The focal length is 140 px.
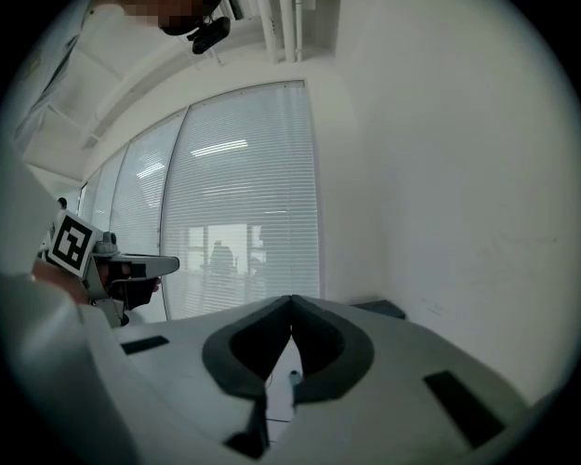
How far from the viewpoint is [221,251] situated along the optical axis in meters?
0.745

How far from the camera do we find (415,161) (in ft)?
1.066

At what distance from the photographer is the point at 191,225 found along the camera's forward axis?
77.2 cm

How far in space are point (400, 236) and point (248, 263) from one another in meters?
0.708

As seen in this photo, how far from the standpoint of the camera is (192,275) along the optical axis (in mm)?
753

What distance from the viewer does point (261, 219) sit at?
0.734m

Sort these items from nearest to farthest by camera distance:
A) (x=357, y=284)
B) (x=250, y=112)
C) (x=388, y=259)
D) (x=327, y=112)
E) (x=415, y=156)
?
1. (x=415, y=156)
2. (x=388, y=259)
3. (x=357, y=284)
4. (x=327, y=112)
5. (x=250, y=112)

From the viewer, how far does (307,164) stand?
72.7cm

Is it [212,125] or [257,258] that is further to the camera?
[212,125]

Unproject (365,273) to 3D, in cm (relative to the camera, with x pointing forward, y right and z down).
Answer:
(62.2, 36.6, 20.3)

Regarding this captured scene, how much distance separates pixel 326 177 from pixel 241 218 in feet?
1.661

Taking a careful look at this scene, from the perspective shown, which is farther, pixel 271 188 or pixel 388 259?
pixel 271 188

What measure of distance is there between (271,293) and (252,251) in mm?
244

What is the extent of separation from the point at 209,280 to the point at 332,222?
75.9 cm

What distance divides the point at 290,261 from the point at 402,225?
0.520 meters

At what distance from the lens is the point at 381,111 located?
42.3 cm

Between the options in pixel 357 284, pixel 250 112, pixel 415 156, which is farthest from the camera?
pixel 250 112

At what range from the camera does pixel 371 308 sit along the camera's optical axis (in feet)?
1.538

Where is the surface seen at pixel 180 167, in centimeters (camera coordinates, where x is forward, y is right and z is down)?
(81.7, -80.2, -46.7)

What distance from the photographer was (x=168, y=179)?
0.821m

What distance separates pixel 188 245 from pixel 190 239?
0.143 ft

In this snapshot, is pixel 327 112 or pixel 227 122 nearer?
pixel 327 112

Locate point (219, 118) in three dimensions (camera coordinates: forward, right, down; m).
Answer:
(0.819, -0.538, -0.860)
